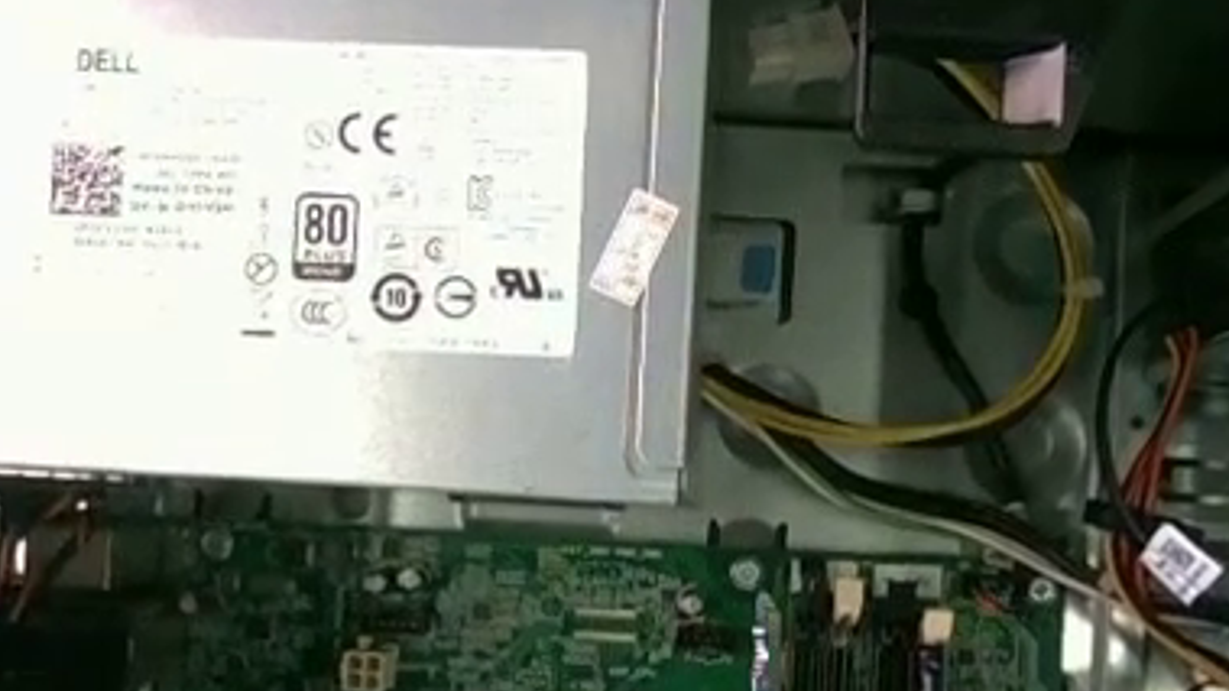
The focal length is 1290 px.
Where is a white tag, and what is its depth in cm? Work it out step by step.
Pixel: (620, 277)
Opposite edges: (611, 296), (659, 200)
Span in the image = √((659 - 611)² + (296 - 200)²) = 107 px
Actual span ≈ 1.5 cm
Depth = focal length · actual span / span in the image = 1290 · 1.5 / 107 = 18.1 cm
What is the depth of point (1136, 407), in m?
0.319
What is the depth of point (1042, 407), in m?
0.324
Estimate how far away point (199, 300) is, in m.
0.178
